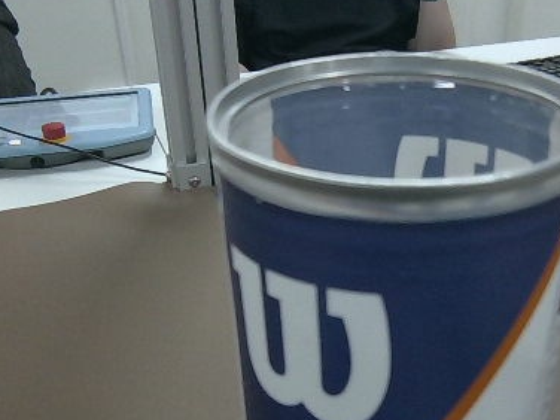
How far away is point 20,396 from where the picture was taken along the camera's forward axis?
15.33 inches

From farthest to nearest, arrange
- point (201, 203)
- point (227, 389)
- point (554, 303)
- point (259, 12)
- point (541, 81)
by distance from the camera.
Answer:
point (259, 12) → point (201, 203) → point (227, 389) → point (541, 81) → point (554, 303)

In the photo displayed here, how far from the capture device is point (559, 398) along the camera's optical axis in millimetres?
356

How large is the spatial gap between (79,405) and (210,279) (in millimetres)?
135

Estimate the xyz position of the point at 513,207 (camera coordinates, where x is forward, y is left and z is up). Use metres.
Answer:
(0.109, -0.038, 0.000)

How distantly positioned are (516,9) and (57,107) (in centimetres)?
197.5

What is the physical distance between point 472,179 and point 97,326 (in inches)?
14.75

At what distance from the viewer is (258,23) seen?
157.4 cm

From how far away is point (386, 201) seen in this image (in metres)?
0.11

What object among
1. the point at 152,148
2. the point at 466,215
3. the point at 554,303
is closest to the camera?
the point at 466,215

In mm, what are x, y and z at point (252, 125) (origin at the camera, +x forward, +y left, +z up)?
(154, 6, 18)

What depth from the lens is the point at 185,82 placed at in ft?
1.88

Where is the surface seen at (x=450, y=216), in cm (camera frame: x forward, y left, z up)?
(10.7, -2.7, -0.1)

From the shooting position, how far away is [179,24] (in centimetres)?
55.2

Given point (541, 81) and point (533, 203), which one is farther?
point (541, 81)

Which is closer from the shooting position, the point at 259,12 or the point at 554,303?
the point at 554,303

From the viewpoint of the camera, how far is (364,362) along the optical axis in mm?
122

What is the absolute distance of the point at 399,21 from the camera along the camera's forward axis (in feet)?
5.20

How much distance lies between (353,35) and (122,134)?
0.76 metres

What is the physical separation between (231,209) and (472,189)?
0.147 feet

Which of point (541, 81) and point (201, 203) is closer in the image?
point (541, 81)

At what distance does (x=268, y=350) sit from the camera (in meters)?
0.13

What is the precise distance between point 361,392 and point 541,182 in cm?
5.0
